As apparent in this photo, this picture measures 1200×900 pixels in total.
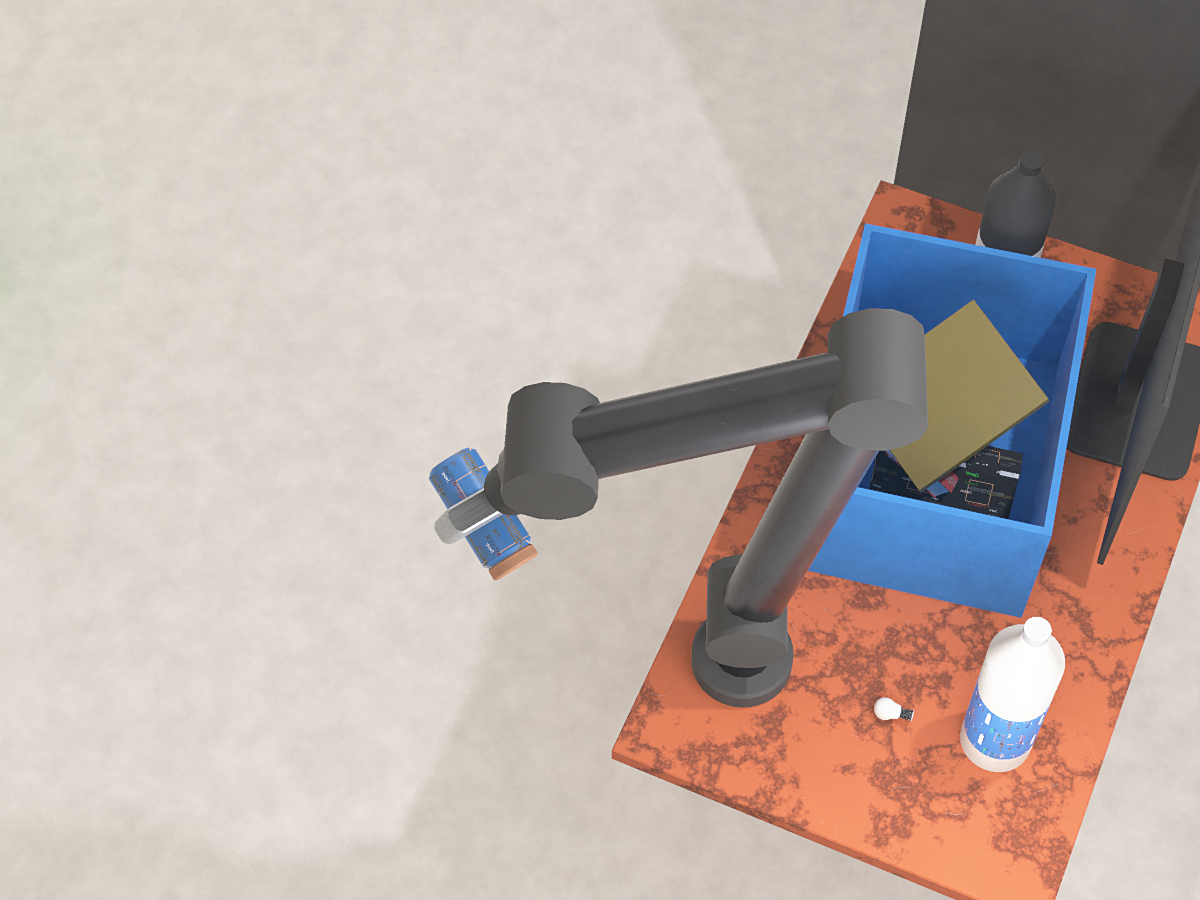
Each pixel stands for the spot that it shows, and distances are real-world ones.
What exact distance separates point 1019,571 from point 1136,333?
0.49 m

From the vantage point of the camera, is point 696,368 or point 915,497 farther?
point 696,368

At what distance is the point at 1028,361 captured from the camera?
287.0 cm

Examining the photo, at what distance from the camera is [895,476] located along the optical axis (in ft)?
8.94

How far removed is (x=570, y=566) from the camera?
3752 mm

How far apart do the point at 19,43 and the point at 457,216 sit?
41.02 inches

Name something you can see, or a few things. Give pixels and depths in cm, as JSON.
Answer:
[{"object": "box", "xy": [967, 395], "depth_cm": 261.7}, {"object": "jar", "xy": [497, 535], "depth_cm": 231.3}]

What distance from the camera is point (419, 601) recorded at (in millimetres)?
3720

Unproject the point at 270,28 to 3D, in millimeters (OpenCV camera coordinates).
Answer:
(-693, -886, 4409)

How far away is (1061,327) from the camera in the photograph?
2790mm

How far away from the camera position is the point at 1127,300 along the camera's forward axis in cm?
292.3

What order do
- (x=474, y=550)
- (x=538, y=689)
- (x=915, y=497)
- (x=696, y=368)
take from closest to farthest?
1. (x=474, y=550)
2. (x=915, y=497)
3. (x=538, y=689)
4. (x=696, y=368)

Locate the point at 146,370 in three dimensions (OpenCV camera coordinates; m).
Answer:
(-0.860, -0.151, 3.976)

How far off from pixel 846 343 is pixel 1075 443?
0.85m

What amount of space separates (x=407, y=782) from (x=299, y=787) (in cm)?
18.3

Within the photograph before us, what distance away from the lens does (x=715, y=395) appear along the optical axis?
6.766ft

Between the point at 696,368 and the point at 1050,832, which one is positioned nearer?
the point at 1050,832

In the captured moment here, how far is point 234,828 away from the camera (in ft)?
11.51
